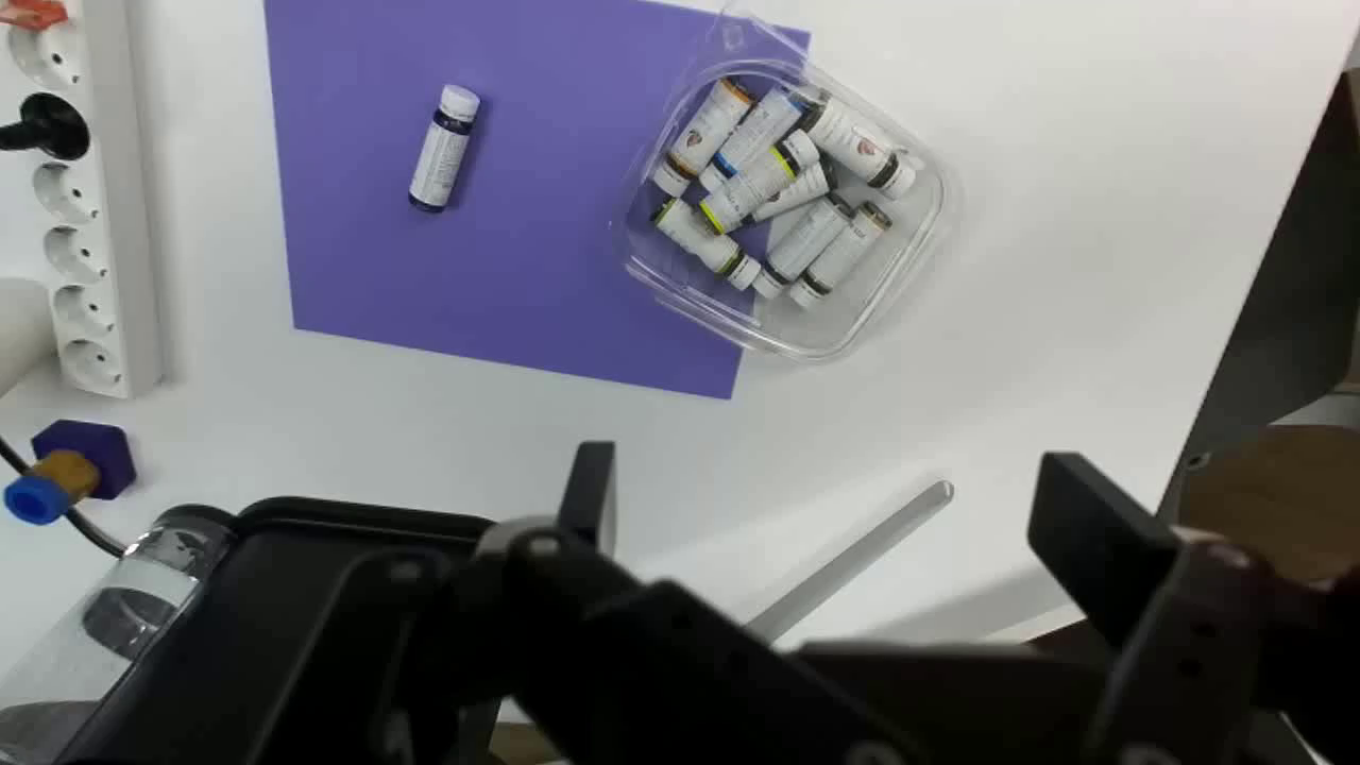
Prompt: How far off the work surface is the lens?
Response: 20.3 inches.

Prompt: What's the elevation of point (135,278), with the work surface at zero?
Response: 0.6 inches.

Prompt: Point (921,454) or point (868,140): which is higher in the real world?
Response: Point (868,140).

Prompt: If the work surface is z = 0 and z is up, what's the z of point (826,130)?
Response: 1.3 inches.

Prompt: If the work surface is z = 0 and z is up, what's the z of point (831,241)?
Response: 1.0 inches.

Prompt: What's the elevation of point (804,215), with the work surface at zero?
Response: 0.8 inches.

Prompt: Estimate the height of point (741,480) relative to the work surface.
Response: 0.0 inches.

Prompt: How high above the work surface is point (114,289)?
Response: 1.4 inches.

